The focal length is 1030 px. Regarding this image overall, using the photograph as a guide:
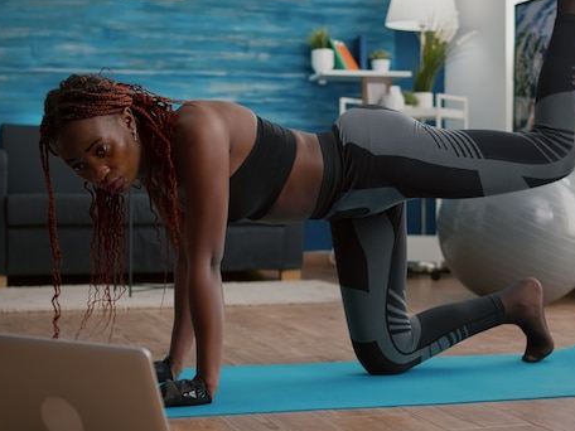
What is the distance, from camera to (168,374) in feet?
7.71

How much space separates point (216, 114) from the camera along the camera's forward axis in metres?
2.14

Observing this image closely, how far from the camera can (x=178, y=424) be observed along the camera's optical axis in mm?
2045

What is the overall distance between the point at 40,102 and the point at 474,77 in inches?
98.4

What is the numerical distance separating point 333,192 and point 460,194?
0.29 metres

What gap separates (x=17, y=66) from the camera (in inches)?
230

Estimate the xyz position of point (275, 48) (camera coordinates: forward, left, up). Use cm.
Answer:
(620, 7, 100)

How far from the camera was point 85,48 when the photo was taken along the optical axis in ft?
19.5

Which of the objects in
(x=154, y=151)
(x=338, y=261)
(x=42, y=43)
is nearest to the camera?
(x=154, y=151)

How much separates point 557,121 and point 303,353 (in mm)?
1083

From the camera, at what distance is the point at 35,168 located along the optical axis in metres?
5.69

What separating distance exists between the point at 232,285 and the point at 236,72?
162 cm

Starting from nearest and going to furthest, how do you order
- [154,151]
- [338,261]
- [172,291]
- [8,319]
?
1. [154,151]
2. [338,261]
3. [8,319]
4. [172,291]

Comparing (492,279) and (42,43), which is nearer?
(492,279)

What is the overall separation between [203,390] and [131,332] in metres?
1.42

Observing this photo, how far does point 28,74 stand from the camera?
5.87 m

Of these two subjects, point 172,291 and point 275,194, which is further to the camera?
point 172,291

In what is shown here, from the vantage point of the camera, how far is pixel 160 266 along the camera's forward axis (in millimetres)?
5236

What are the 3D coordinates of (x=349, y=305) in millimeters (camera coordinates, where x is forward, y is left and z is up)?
(2515, -153, -220)

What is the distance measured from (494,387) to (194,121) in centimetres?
94

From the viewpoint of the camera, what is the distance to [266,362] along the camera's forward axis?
288 cm

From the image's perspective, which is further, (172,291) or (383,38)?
(383,38)

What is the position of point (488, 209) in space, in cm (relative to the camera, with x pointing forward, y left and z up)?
(394, -77, 2)
